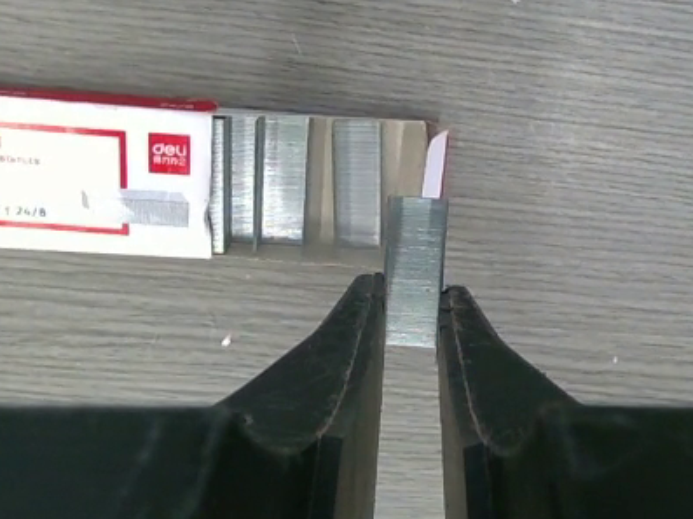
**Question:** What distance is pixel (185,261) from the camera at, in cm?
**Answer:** 19.4

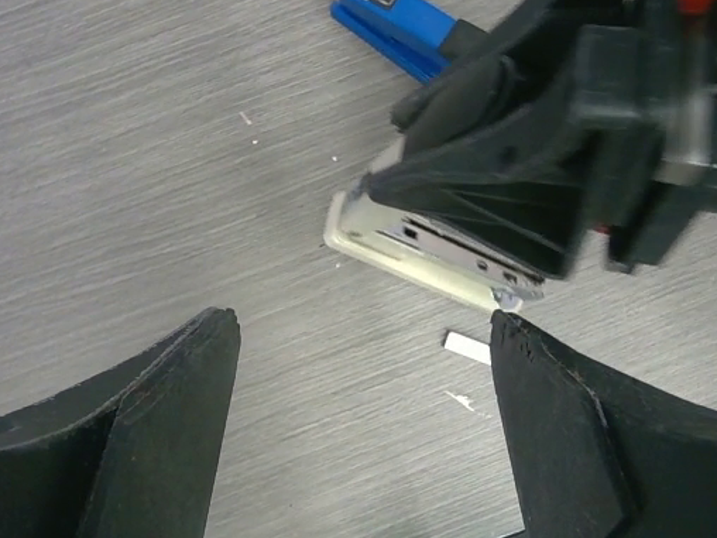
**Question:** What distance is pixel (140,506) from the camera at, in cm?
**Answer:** 8.7

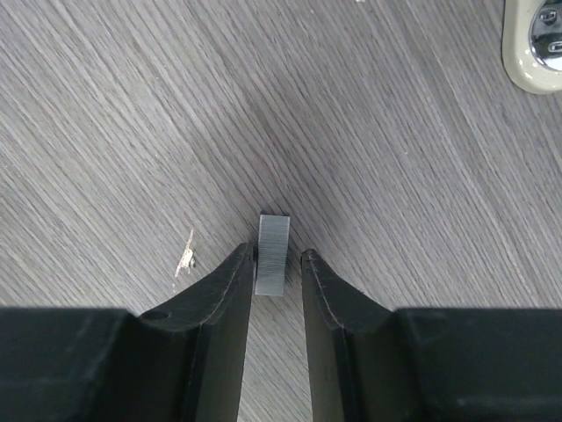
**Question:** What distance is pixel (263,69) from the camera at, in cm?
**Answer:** 13.3

